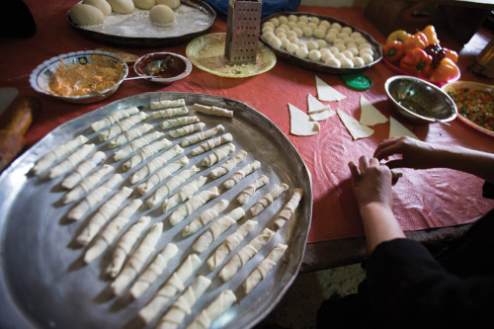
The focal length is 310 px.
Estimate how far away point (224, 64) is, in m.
0.903
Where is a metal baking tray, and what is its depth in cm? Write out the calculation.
Position in the image: (321, 64)
Opposite edges: (259, 36), (381, 58)
Size in pixels = √((381 − 259)² + (58 − 36)²) = 124 px
Real size ≈ 38.3 cm
Depth = focal length × real size ÷ size in pixels = 310 × 38.3 ÷ 124 = 95.8 cm
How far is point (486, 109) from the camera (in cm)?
96.2
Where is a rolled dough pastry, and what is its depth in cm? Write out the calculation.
Position in the image: (153, 270)
Opposite edges: (132, 296), (175, 245)
Size in pixels = √((175 − 132)² + (296 − 245)²) = 67 px
Real size ≈ 10.1 cm
Depth = focal length × real size ÷ size in pixels = 310 × 10.1 ÷ 67 = 46.7 cm
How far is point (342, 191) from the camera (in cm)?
64.2
